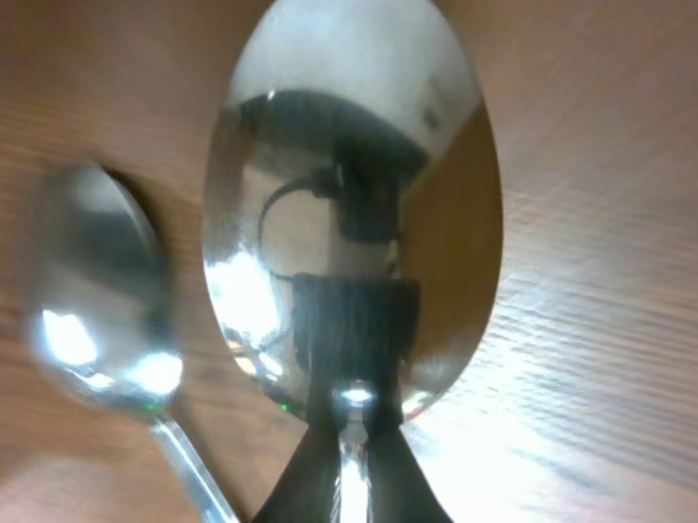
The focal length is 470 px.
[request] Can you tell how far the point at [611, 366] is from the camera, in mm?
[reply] Roughly 123 millimetres.
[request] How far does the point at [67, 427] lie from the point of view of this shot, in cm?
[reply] I'd estimate 16.2 centimetres.
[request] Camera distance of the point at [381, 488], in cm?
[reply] The point at [381, 488] sits about 6.3 centimetres away.
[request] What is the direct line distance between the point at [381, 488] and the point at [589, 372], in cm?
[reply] I get 8.6 centimetres.
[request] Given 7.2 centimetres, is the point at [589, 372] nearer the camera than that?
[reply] no
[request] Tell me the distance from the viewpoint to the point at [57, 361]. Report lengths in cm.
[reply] Estimated at 14.2 centimetres.
